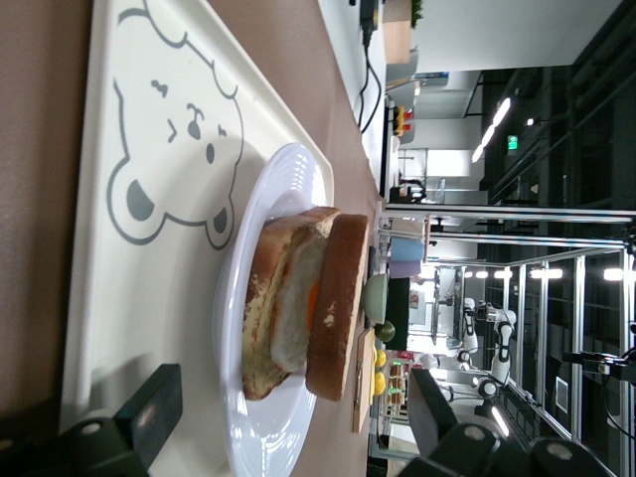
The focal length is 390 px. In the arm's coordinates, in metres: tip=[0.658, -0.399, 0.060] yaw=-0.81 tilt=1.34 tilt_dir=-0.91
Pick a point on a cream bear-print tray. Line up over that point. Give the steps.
Cream bear-print tray: pixel (130, 297)
Spot straight below the gripper: (234, 381)
Gap right in the picture ~ -0.020 m
Gap up in the picture ~ 0.044 m
Picture right, in the arm's axes = (cos(yaw), sin(yaw)) = (cos(-0.81), sin(-0.81)) = (0.689, -0.724)
Picture up, in the arm's axes = (-sin(yaw), cos(yaw)) = (0.724, 0.689)
Move = gap right * picture right + gap up * picture up = -0.020 * (0.689, -0.724) + 0.044 * (0.724, 0.689) = (0.018, 0.045) m
Target = tip + move = (0.658, -0.399) + (0.018, 0.045) = (0.676, -0.354) m
Length of the move = sqrt(0.018**2 + 0.045**2) = 0.048 m
Lined up before the move (within 0.02 m)? 0.048 >= 0.02, so no
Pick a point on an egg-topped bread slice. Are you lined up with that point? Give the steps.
Egg-topped bread slice: pixel (289, 308)
Spot straight below the gripper: (234, 381)
Gap right in the picture ~ 0.039 m
Gap up in the picture ~ 0.021 m
Picture right, in the arm's axes = (cos(yaw), sin(yaw)) = (cos(-0.81), sin(-0.81)) = (0.689, -0.724)
Picture up, in the arm's axes = (-sin(yaw), cos(yaw)) = (0.724, 0.689)
Move = gap right * picture right + gap up * picture up = 0.039 * (0.689, -0.724) + 0.021 * (0.724, 0.689) = (0.042, -0.014) m
Target = tip + move = (0.658, -0.399) + (0.042, -0.014) = (0.700, -0.413) m
Length of the move = sqrt(0.042**2 + (-0.014)**2) = 0.044 m
Lined up (within 0.02 m)? 0.044 >= 0.02, so no
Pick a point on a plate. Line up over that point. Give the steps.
Plate: pixel (263, 437)
Spot straight below the gripper: (234, 381)
Gap right in the picture ~ 0.051 m
Gap up in the picture ~ -0.069 m
Picture right, in the arm's axes = (cos(yaw), sin(yaw)) = (cos(-0.81), sin(-0.81)) = (0.689, -0.724)
Picture up, in the arm's axes = (-sin(yaw), cos(yaw)) = (0.724, 0.689)
Move = gap right * picture right + gap up * picture up = 0.051 * (0.689, -0.724) + (-0.069) * (0.724, 0.689) = (-0.015, -0.084) m
Target = tip + move = (0.658, -0.399) + (-0.015, -0.084) = (0.643, -0.483) m
Length of the move = sqrt((-0.015)**2 + (-0.084)**2) = 0.085 m
Lined up before the move (within 0.02 m)? 0.085 >= 0.02, so no
